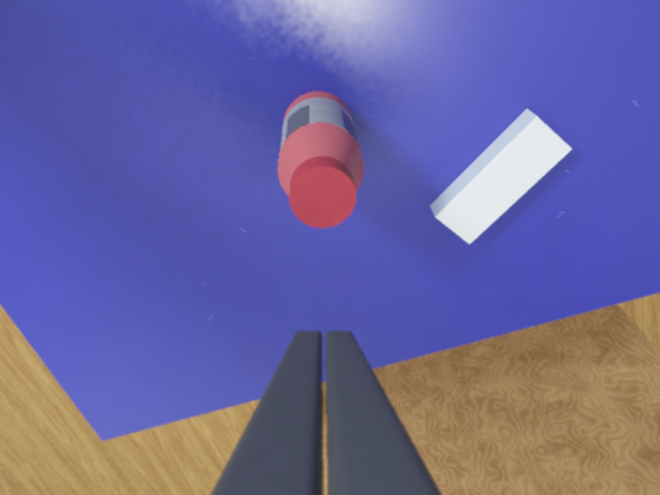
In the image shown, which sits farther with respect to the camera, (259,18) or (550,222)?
(550,222)

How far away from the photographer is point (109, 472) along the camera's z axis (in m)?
1.78

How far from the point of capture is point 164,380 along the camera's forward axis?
0.44m

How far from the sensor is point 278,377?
12.4cm

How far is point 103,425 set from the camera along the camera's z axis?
46.1 centimetres

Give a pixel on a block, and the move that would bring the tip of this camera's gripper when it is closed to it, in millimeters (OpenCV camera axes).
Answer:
[499, 176], offset (105, -70, 199)

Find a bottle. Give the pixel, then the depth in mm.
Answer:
[319,160], 249 mm

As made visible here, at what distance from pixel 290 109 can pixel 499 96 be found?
126 millimetres

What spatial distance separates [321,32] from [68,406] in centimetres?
164.2

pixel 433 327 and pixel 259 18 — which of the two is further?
pixel 433 327

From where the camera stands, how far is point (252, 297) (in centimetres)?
40.5

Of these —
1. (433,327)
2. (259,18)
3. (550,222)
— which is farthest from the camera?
(433,327)

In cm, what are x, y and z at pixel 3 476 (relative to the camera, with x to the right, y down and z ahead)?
(-106.9, 75.0, 177.1)

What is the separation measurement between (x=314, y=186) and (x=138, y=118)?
15.3 centimetres

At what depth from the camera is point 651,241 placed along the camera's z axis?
395mm

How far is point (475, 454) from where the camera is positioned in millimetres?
715

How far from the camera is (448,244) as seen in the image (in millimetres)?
389

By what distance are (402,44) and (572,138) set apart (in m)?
0.12

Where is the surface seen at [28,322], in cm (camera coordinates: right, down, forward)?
(-22.7, 5.6, 40.8)
